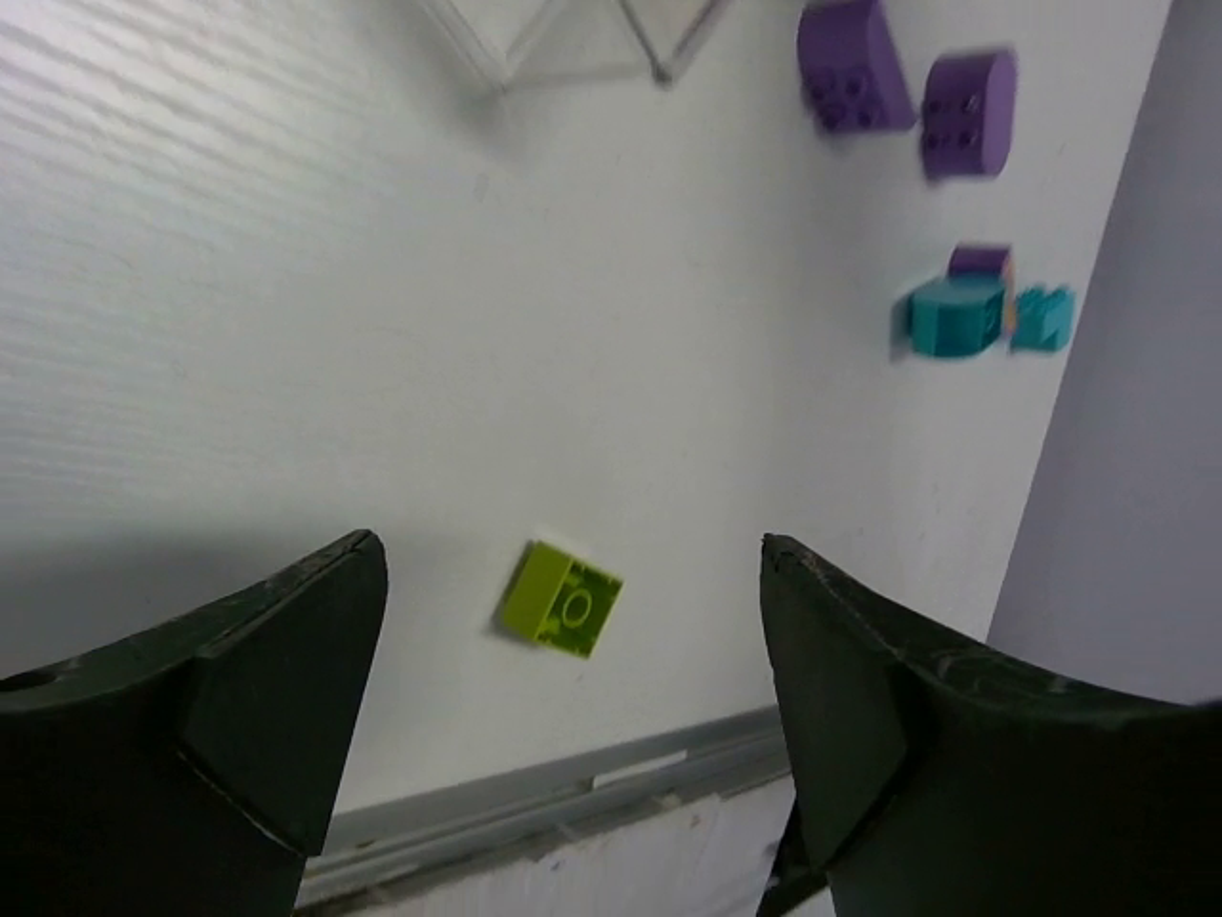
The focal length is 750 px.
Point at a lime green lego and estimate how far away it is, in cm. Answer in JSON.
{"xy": [558, 602], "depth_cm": 26.1}
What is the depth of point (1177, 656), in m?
0.650
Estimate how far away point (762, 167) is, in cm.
31.0
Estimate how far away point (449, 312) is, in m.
0.225
